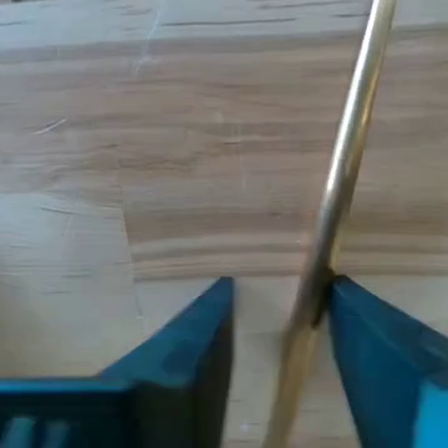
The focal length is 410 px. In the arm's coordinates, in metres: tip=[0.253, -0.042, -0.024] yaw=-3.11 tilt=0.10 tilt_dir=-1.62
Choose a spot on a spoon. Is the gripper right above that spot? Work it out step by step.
Spoon: at (340, 187)
Where the gripper would land: (285, 294)
Error right in the picture ≈ 0.011 m
Error up in the picture ≈ 0.031 m
Picture right, in the arm's axes = (cos(yaw), sin(yaw)) = (cos(-3.11), sin(-3.11)) = (-1.000, -0.032)
Picture up, in the arm's axes = (-sin(yaw), cos(yaw)) = (0.032, -1.000)
Move = error right * picture right + error up * picture up = 0.011 * (-1.000, -0.032) + 0.031 * (0.032, -1.000) = (-0.010, -0.031) m
New position = tip + move = (0.253, -0.042) + (-0.010, -0.031) = (0.243, -0.073) m
Distance to move = sqrt((-0.010)^2 + (-0.031)^2) = 0.033 m
Lined up (within 0.02 m)? 0.033 >= 0.02, so no
